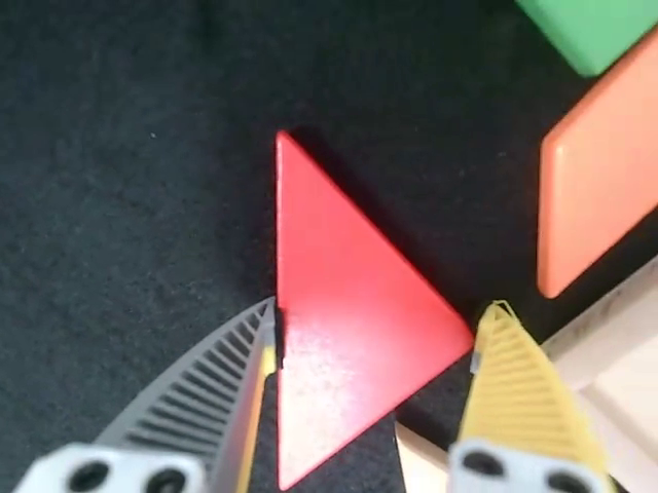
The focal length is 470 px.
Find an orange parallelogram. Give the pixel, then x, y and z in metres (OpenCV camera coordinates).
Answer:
[600, 195], at (0.059, -0.009, 0.098)

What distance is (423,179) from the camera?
4.18 inches

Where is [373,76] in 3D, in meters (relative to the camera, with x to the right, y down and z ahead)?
(0.012, -0.035, 0.099)

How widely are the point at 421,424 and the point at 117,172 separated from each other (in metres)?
0.104

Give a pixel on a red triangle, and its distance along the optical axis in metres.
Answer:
(349,340), 0.120 metres

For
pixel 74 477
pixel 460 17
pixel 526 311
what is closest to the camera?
pixel 74 477

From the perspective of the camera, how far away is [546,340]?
0.391 ft

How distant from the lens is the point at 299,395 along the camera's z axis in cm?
12.6

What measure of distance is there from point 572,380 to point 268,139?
9.0 centimetres

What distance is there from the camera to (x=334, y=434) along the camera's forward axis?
12.9 centimetres

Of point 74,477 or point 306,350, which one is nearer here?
point 74,477

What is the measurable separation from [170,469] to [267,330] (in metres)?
0.043

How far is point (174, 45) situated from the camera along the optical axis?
100 millimetres

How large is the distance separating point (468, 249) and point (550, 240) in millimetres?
17

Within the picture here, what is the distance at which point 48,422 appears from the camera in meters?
0.138

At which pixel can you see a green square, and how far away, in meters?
[596, 31], 0.087 meters

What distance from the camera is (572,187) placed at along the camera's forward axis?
0.323 feet

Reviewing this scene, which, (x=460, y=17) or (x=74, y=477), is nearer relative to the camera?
(x=74, y=477)

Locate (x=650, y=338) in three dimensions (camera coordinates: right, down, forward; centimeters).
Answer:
(7.3, 2.2, 10.3)

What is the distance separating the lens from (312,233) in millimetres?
111
